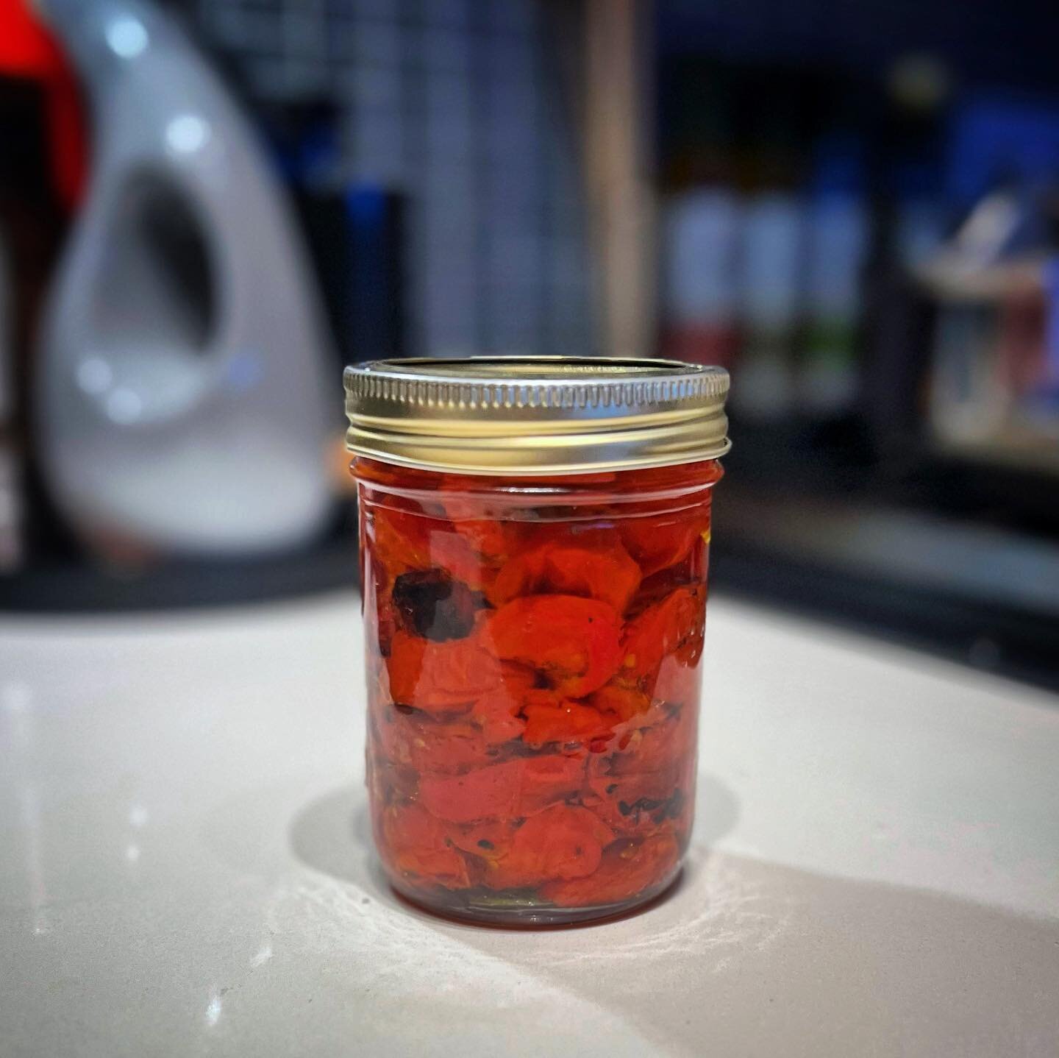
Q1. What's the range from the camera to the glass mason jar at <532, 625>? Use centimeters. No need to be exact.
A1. about 31cm

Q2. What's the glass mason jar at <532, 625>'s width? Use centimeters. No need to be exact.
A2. about 6cm

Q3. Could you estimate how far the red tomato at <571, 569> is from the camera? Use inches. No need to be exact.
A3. about 12in

